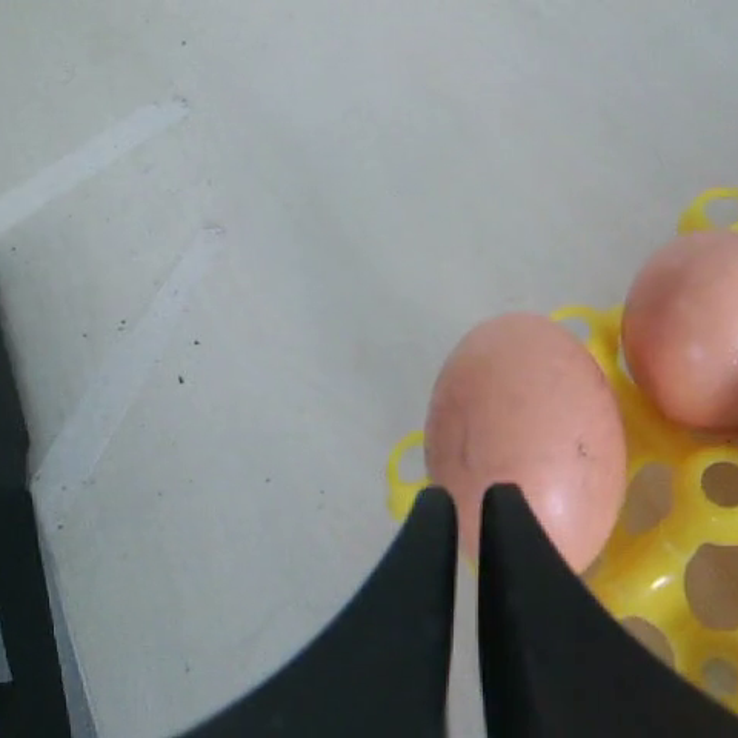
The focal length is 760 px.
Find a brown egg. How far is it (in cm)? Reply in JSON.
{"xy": [520, 423], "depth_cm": 14.0}
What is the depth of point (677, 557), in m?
0.159
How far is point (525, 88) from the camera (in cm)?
28.2
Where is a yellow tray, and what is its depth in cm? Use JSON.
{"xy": [723, 585], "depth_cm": 17.0}
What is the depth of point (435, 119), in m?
0.283
